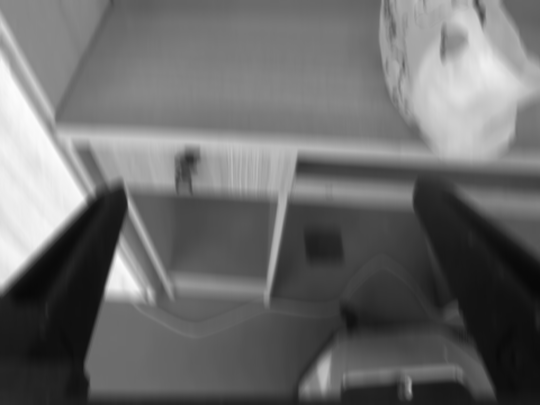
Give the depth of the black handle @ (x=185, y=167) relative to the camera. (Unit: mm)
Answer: Depth: 485 mm.
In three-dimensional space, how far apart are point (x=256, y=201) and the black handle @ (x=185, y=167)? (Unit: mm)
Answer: ~597 mm
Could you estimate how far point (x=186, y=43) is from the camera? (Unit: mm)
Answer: Maybe 549 mm.
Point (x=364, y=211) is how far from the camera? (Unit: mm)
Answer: 1255 mm, roughly.
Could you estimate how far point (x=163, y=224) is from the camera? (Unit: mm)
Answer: 863 mm, roughly.
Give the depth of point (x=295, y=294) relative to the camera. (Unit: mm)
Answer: Roughly 1059 mm from the viewpoint.
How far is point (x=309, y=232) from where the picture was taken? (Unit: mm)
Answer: Approximately 1174 mm.
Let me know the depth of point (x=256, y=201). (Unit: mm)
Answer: Roughly 1077 mm from the viewpoint.
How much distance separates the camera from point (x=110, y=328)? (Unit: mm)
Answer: Its depth is about 962 mm.
